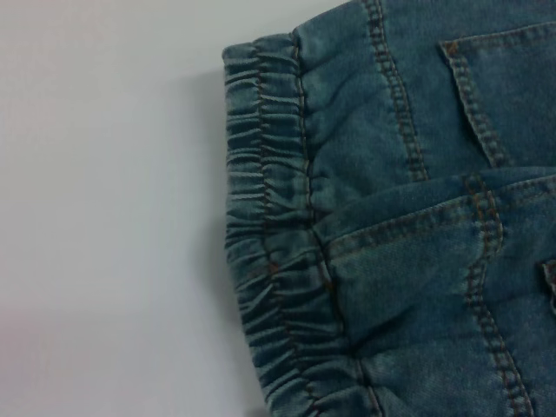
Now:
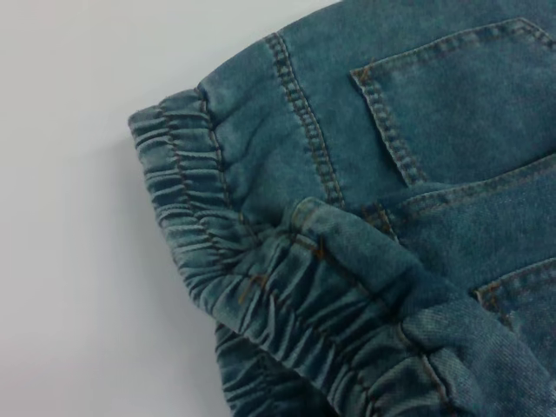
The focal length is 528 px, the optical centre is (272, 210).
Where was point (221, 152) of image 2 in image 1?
[305, 99]
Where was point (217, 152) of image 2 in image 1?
[300, 98]
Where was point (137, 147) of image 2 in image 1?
[226, 85]
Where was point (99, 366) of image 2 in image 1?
[169, 284]
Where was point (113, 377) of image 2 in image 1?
[182, 296]
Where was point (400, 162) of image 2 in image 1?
[480, 135]
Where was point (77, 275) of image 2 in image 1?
[153, 197]
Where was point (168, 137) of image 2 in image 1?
[256, 79]
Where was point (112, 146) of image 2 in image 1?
[195, 81]
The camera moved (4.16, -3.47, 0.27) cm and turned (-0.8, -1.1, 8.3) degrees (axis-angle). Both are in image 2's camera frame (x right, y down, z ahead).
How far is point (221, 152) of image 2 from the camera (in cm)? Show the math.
In image 1: (305, 99)
Lens distortion: small
Corrected for the turn = (305, 99) rotated by (0.8, 1.1, -8.3) degrees = (298, 87)
Disparity in x = 298 - 221 = 77 px
Pixels from centre = 298 - 272 = 26 px
Depth = (focal length * move right - pixels from centre * move ahead) / disparity = (528 * 4.16 - 26 * 0.27) / 77 = (2196.48 - 7.02) / 77 = 2189.46 / 77 = 28.4 cm
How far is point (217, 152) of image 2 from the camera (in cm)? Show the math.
In image 1: (300, 98)
Lens distortion: small
Corrected for the turn = (300, 98) rotated by (0.8, 1.1, -8.3) degrees = (293, 87)
Disparity in x = 293 - 217 = 76 px
Pixels from centre = 293 - 272 = 21 px
Depth = (focal length * move right - pixels from centre * move ahead) / disparity = (528 * 4.16 - 21 * 0.27) / 76 = (2196.48 - 5.67) / 76 = 2190.81 / 76 = 28.8 cm
